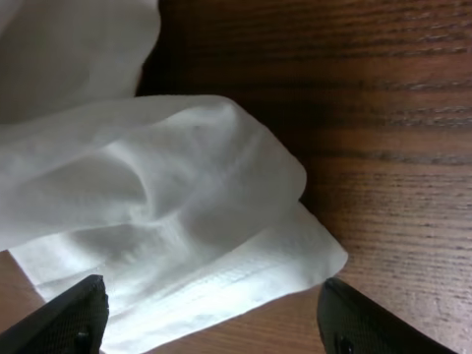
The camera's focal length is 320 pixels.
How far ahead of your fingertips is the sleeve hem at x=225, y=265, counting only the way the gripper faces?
It's 0.01m.
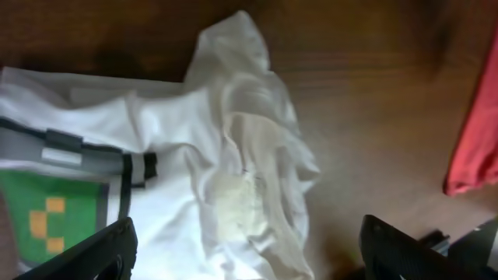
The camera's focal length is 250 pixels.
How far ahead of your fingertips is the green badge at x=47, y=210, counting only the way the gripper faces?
It's 0.05m.
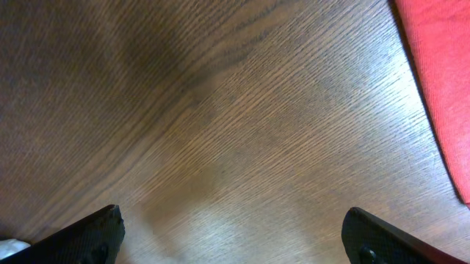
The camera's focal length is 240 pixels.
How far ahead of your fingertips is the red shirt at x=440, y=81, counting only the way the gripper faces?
It's 0.07m.
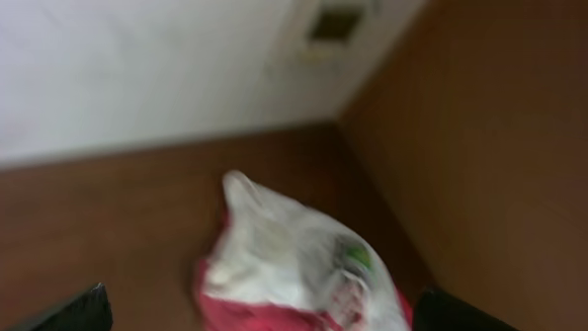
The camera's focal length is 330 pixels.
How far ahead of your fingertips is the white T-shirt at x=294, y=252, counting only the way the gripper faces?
It's 0.28m.
